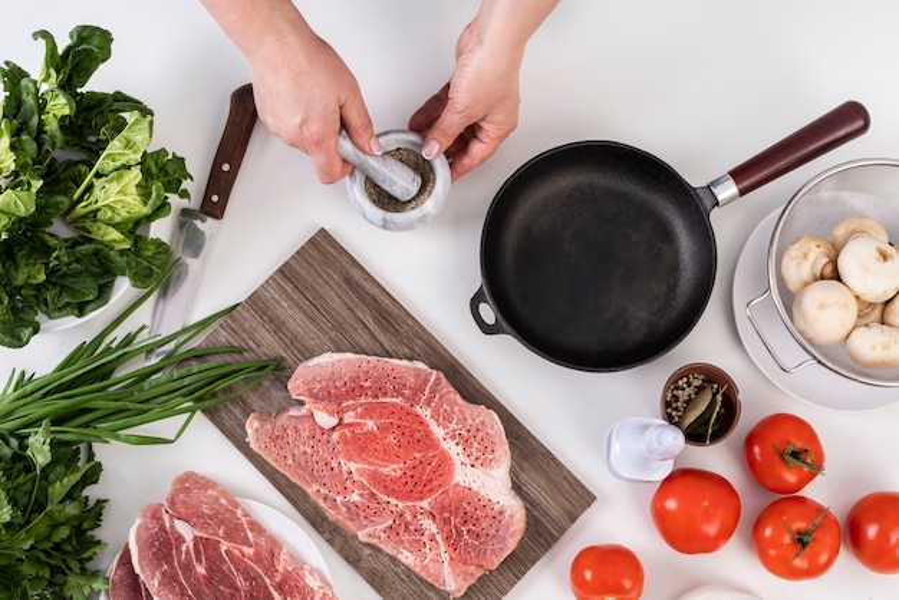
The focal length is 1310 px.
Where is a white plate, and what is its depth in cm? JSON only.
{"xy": [78, 320], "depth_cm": 113.5}
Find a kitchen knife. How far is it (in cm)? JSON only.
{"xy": [201, 224], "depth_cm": 120.5}
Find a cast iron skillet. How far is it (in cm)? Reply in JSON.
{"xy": [616, 246], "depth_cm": 119.8}
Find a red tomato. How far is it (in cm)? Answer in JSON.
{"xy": [695, 510], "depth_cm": 114.8}
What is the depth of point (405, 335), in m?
1.22
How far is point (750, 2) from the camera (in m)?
1.24
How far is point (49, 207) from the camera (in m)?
1.08
